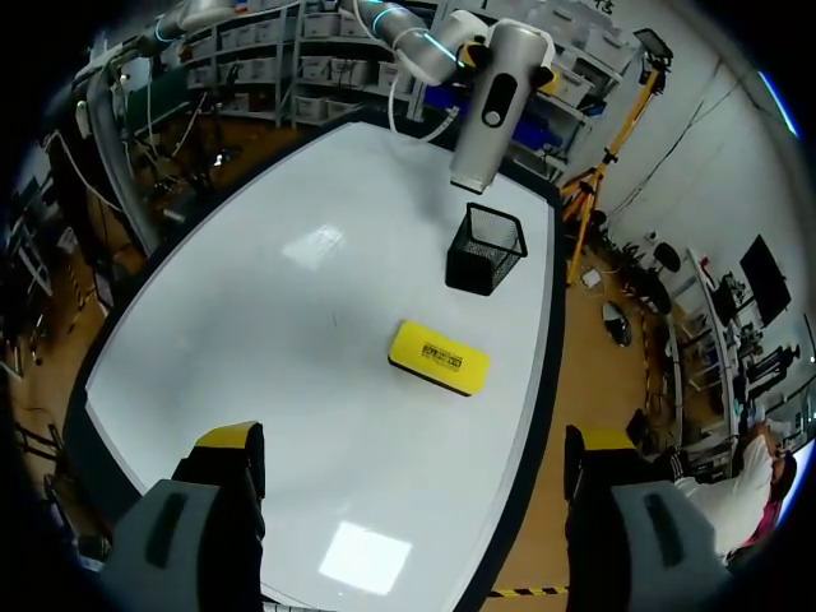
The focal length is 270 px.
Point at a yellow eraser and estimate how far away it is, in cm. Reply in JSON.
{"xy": [440, 360], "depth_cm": 29.0}
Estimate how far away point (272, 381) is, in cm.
25.8
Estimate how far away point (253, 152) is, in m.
1.67
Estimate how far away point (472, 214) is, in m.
0.32
